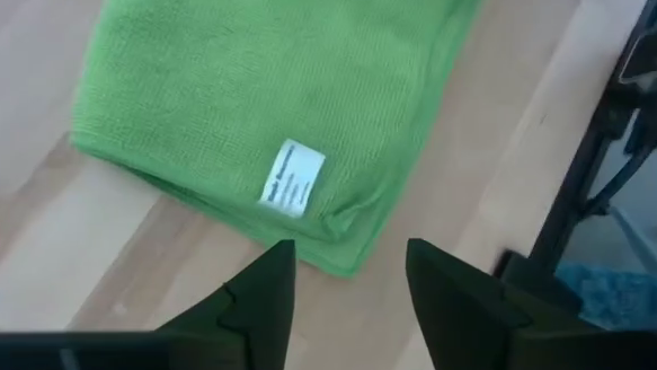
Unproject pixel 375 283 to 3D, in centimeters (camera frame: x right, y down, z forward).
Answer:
(2.3, 4.9, 18.2)

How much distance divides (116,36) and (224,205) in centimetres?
8.0

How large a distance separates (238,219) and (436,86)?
123 millimetres

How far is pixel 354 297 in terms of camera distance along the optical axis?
0.178 metres

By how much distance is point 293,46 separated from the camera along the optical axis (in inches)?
6.74

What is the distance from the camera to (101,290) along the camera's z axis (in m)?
0.149

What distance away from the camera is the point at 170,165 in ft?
0.474

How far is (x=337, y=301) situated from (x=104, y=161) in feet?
0.404

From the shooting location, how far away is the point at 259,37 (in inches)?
6.58

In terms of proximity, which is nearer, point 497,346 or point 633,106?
point 497,346

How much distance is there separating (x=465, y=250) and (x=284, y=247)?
0.133m

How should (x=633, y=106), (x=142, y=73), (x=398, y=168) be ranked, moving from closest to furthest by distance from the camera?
(x=142, y=73)
(x=398, y=168)
(x=633, y=106)

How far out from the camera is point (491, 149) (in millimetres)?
210

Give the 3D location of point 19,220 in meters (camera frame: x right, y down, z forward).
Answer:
(-0.126, 0.014, 0.144)

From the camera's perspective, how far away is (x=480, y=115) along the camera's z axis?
0.690 ft

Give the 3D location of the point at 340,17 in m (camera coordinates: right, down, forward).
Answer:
(0.006, -0.081, 0.179)

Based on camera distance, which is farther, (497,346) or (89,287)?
(89,287)

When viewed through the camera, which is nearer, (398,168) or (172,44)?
(172,44)

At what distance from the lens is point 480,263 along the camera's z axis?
19.9 centimetres

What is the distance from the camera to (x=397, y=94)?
0.179 meters

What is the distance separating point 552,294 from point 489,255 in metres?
0.040

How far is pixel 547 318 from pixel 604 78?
0.245 m

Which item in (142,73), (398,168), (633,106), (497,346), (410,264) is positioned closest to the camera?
(497,346)
